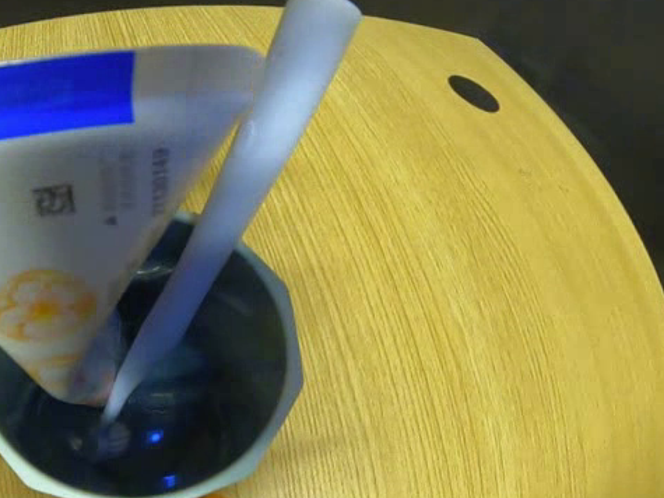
1. By how much does the camera's distance to the spot at pixel (x=478, y=383) exceed its distance to the spot at pixel (x=343, y=460)? No need to be exact.
2 inches
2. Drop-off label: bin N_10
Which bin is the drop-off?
The drop-off is bin N_10.
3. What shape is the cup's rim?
Many-sided, roughly octagonal
4. At what distance from the camera does the spot at pixel (x=371, y=305) appear? No need to be exact.
11 inches
5. What's the spatial distance between the spot at pixel (x=376, y=445) and the translucent white toothbrush handle at (x=232, y=197)? No need to be exact.
8 inches
6. How far is the translucent white toothbrush handle at (x=232, y=197) from where the picture was taken? No need to be exact.
3 inches
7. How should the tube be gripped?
Grip it gently by its flat sides so its contents aren't squeezed out.
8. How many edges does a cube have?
Twelve edges
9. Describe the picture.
A dark cup on a wood-grain table holds a white tube with a blue band and a pale, translucent toothbrush-like handle.
